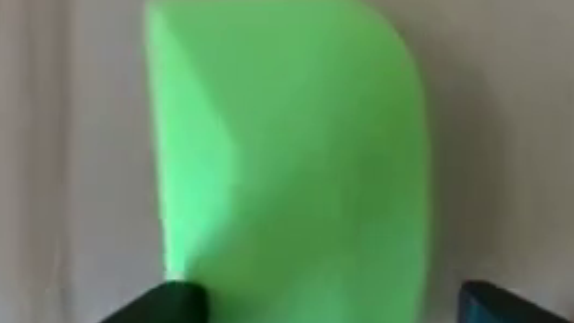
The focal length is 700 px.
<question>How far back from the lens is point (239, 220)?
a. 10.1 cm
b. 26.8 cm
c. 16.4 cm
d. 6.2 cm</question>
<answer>a</answer>
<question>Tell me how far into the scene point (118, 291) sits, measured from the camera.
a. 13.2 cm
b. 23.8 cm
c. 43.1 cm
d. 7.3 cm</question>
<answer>a</answer>
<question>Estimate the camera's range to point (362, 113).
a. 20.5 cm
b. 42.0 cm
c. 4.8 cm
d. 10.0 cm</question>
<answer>d</answer>
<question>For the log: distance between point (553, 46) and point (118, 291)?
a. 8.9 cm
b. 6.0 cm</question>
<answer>a</answer>
